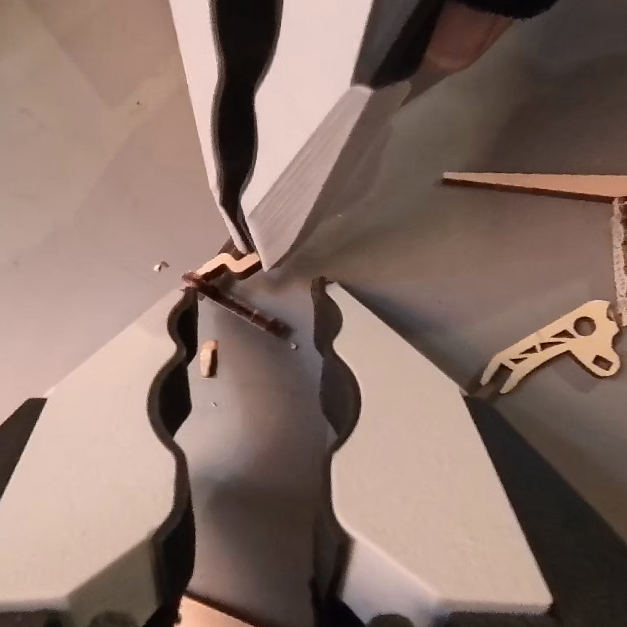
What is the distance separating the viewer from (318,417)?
5.78 inches

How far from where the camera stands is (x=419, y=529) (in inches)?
2.79

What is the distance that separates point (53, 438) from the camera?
0.259ft

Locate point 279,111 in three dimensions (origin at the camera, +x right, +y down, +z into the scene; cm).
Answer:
(-0.8, -3.8, 10.4)

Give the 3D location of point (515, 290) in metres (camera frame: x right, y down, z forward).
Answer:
(0.051, -0.005, 0.147)

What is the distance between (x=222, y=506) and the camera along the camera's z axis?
145mm

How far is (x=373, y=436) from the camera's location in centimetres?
8.5

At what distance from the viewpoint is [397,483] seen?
0.077 meters

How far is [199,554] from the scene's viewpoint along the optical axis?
14.2 cm

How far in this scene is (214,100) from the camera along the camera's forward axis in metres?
0.118

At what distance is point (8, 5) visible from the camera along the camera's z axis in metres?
0.208
